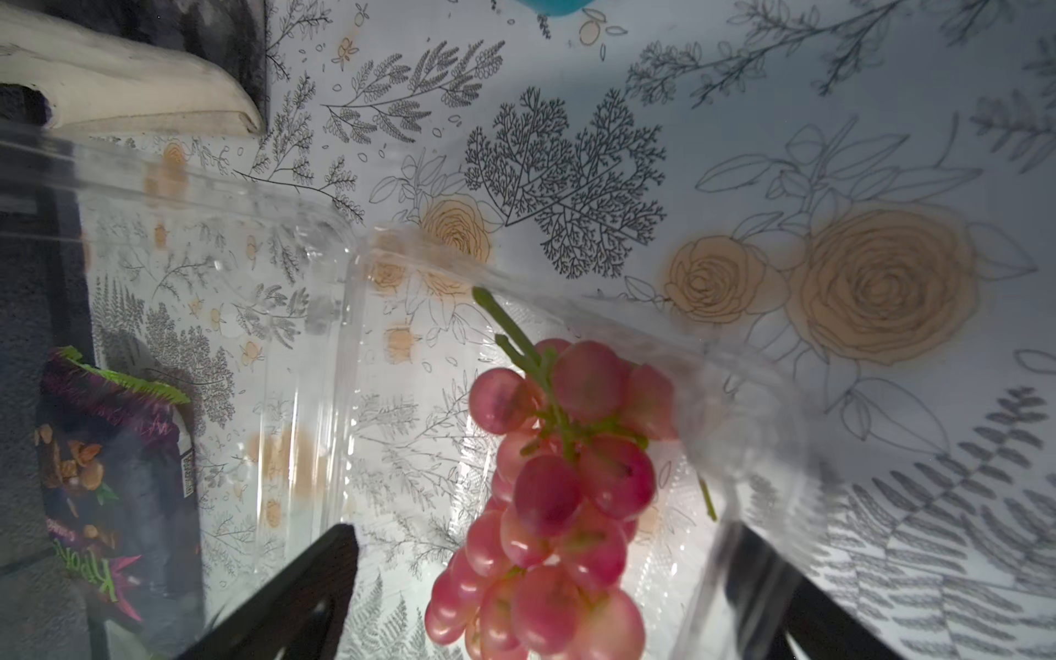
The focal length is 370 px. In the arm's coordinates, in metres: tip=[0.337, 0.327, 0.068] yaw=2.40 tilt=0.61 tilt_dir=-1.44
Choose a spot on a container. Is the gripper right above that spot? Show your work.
Container: at (342, 436)
Going straight down, the gripper lands at: (600, 462)
Offset right in the image ≈ -0.151 m
Offset up in the image ≈ -0.017 m, ignoring height (the point only appears above the landing spot because of the viewpoint)
Image right, in the arm's axes = (cos(yaw), sin(yaw)) = (cos(2.40), sin(2.40)) = (-0.737, 0.675)
Image up, in the arm's axes = (-sin(yaw), cos(yaw)) = (-0.675, -0.737)
Move = offset right × image right + offset up × image up = -0.151 × (-0.737, 0.675) + (-0.017) × (-0.675, -0.737) = (0.123, -0.089) m
Goal = tip + move = (0.337, 0.327) + (0.123, -0.089) = (0.460, 0.238) m
Distance to move = √(0.123² + (-0.089)²) = 0.152 m
Lined up (within 0.02 m)? 0.152 ≥ 0.02, so no
